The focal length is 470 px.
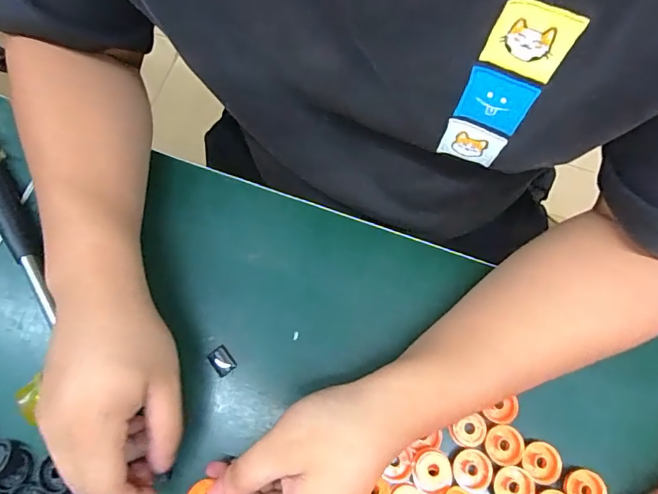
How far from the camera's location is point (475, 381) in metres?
0.279

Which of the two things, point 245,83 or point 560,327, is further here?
point 245,83

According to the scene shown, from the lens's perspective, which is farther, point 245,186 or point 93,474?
point 245,186

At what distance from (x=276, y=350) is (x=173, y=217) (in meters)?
0.130

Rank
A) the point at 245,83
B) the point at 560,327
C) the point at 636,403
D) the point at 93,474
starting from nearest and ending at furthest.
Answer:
the point at 93,474 → the point at 560,327 → the point at 245,83 → the point at 636,403

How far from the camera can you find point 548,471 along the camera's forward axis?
32.3 cm

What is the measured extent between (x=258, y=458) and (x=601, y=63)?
0.864 feet

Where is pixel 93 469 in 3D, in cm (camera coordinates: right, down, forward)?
(-12.4, 11.6, 24.3)

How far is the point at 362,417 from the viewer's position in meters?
0.263

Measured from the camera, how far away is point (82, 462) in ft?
0.801

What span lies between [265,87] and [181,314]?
175 mm

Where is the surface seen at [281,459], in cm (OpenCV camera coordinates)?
(-2.6, 11.7, 25.9)

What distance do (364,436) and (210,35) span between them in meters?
0.255

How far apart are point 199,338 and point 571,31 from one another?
0.963ft

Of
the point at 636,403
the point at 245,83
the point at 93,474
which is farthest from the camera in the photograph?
the point at 636,403

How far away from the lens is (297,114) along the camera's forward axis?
331mm

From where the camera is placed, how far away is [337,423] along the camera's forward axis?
26.4 centimetres

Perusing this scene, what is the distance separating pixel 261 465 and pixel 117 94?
0.918ft

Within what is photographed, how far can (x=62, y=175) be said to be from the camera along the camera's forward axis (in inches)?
12.44

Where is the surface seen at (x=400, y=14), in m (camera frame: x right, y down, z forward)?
(0.035, -0.115, 0.234)

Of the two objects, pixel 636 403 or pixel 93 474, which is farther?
pixel 636 403

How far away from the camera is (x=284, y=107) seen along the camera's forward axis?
12.94 inches

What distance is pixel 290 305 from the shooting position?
1.176 ft
